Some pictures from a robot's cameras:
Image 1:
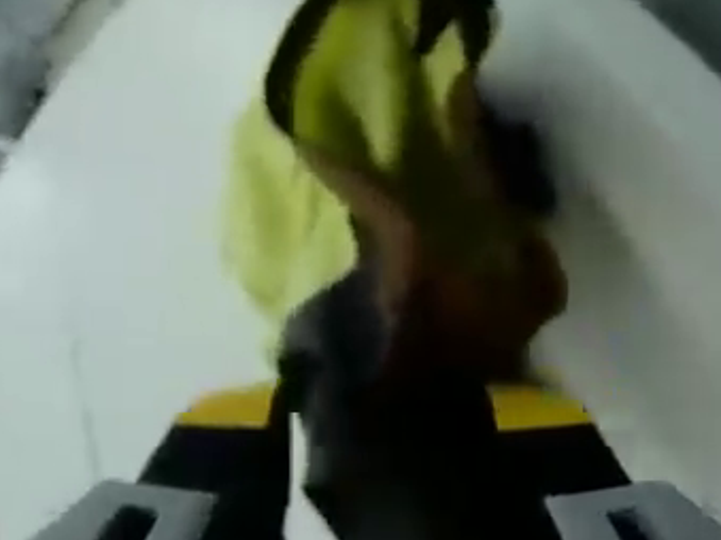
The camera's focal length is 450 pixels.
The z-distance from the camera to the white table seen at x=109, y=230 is forty-one centimetres.
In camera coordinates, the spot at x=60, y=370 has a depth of forty-two centimetres.
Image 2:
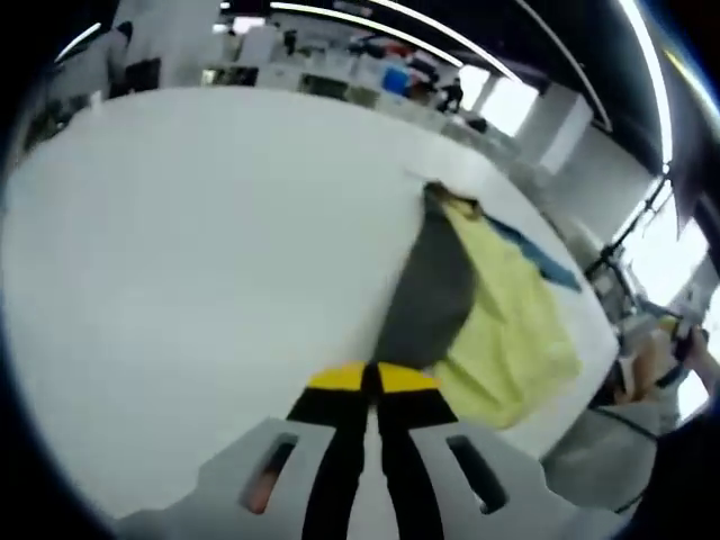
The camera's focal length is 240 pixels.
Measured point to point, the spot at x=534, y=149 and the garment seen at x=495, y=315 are four hundred sixty-two centimetres apart.
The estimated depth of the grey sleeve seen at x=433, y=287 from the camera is twenty-five centimetres.
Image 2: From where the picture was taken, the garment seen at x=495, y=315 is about twenty-nine centimetres away.
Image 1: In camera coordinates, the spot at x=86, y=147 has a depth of fifty centimetres.
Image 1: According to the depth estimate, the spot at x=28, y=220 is fifty-six centimetres from the camera.
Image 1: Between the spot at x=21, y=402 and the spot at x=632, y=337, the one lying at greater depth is the spot at x=21, y=402.
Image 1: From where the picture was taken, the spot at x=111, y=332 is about thirty-seven centimetres away.
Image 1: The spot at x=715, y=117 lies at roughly seventeen centimetres from the camera.
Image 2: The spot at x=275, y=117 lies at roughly fifty-one centimetres from the camera.
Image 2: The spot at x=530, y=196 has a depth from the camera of two hundred eighty-five centimetres.
